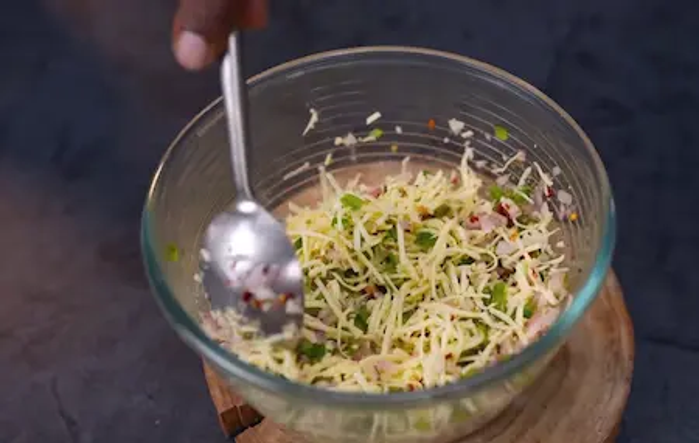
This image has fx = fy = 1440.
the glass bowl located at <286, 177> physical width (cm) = 22.3
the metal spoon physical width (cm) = 3.5
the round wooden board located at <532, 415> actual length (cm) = 18.9
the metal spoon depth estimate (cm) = 64.3
